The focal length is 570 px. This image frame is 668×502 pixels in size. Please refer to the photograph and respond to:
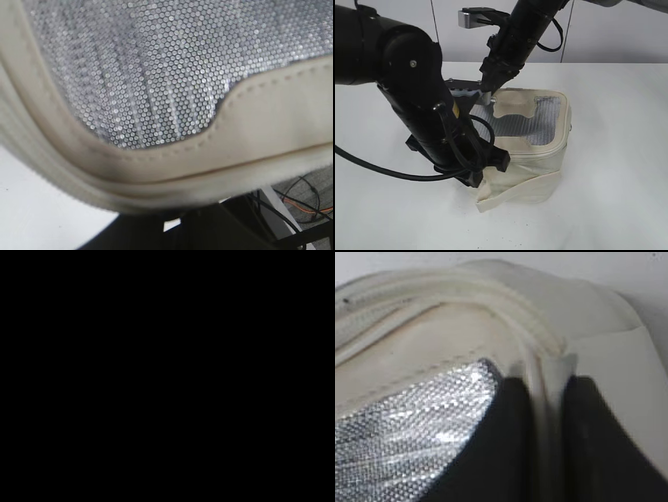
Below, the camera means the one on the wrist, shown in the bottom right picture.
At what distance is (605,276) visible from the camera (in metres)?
0.24

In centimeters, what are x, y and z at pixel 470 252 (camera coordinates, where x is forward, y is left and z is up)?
(27.0, 1.5, 5.9)

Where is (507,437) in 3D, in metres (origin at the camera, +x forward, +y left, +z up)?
(0.095, -0.001, -0.010)

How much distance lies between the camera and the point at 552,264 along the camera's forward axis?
0.832 feet

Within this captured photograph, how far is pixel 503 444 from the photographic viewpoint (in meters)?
0.09

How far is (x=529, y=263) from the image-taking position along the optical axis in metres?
0.26

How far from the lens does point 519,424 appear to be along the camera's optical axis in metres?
0.10

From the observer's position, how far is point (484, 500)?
0.259 ft

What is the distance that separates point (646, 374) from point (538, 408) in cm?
12.6

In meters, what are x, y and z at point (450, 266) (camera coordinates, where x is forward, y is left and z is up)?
(0.271, 0.024, 0.053)

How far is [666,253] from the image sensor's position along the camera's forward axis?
23.2 centimetres

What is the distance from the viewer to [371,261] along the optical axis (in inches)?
11.53

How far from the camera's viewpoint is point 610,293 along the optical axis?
0.790ft
